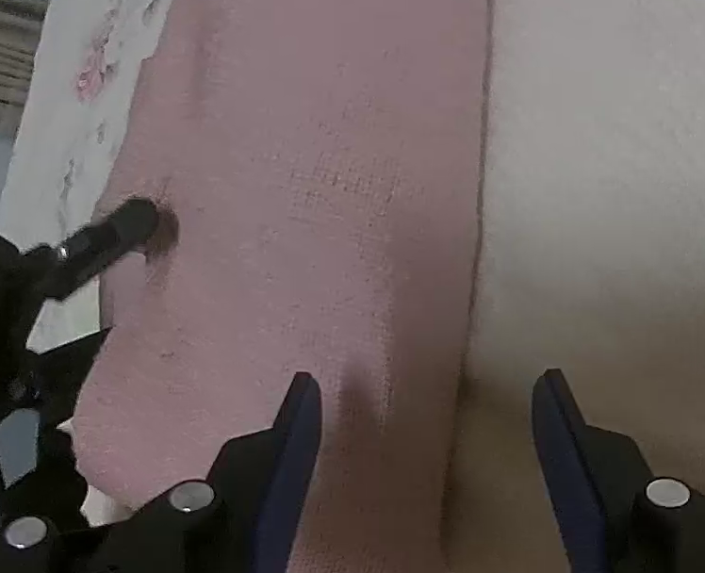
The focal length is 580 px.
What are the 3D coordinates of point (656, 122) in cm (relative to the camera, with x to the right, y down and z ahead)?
(7.6, -4.0, 12.7)

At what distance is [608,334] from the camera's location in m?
0.134

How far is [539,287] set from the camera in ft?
0.500

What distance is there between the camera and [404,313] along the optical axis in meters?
0.168

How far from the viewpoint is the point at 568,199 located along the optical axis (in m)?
0.147

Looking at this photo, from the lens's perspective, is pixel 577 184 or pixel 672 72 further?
pixel 577 184

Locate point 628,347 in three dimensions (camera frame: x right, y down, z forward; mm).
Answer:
(66, 16, 129)

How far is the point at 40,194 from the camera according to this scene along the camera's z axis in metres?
0.658

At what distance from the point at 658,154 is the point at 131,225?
180 millimetres

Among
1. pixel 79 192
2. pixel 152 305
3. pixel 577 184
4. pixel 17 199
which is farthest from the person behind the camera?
pixel 17 199

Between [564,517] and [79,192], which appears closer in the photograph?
[564,517]

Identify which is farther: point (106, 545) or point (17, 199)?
point (17, 199)

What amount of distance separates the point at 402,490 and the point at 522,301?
6.4 centimetres

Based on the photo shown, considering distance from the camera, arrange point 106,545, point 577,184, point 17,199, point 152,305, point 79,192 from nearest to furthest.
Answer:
1. point 106,545
2. point 577,184
3. point 152,305
4. point 79,192
5. point 17,199

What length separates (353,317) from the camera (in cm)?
17.2

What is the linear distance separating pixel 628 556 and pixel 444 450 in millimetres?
96

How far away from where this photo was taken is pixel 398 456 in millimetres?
162

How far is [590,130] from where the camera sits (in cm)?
14.3

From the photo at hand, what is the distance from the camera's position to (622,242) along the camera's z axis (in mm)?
133

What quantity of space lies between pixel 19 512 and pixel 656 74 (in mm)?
280

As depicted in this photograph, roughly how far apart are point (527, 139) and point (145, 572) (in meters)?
0.147

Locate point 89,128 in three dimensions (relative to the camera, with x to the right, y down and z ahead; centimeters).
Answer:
(-28.3, -15.9, 55.3)

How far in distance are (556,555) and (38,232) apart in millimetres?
682
